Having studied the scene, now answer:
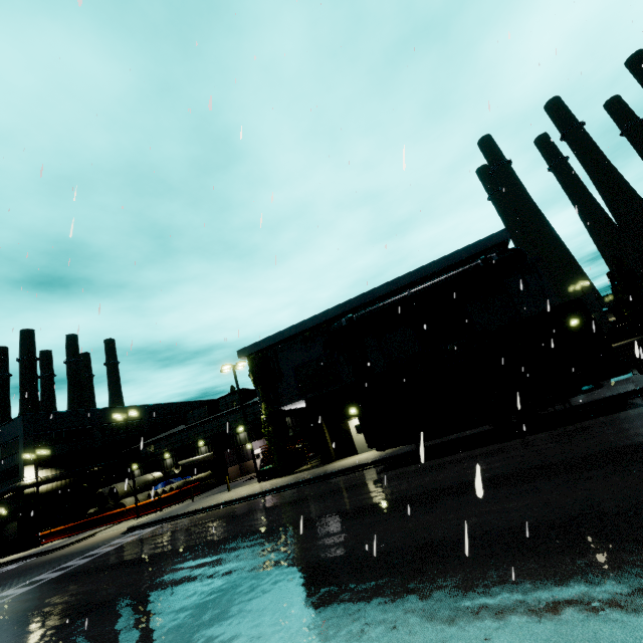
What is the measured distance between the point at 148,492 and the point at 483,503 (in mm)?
39813

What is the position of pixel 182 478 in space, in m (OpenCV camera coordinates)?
(-17.39, 19.65, 40.19)

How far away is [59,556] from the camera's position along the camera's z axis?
77.0 feet

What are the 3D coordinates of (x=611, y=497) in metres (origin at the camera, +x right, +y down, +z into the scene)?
(5.56, 3.38, 6.17)

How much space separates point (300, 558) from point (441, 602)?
179 inches

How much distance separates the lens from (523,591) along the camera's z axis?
445 centimetres

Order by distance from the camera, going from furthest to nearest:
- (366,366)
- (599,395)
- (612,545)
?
(366,366), (599,395), (612,545)

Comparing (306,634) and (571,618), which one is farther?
(306,634)

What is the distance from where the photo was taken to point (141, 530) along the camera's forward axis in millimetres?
22641

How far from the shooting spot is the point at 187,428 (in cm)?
4100

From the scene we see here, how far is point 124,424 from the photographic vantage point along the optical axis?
50.5 meters

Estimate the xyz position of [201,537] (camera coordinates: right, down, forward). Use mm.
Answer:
(-5392, 9678, 14438)

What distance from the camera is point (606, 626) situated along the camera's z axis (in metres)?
3.51

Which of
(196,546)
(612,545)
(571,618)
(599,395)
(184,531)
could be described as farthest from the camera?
(184,531)

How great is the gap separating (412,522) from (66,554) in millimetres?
28289

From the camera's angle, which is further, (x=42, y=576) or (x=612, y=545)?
(x=42, y=576)

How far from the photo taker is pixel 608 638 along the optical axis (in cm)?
336

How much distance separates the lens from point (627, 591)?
12.7 feet

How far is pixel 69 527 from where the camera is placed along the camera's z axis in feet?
112

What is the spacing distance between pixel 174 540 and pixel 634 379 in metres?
24.8

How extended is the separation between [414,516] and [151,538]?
17.4 metres

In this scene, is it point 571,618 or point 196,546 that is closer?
point 571,618

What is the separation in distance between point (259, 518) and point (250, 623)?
9.01 metres
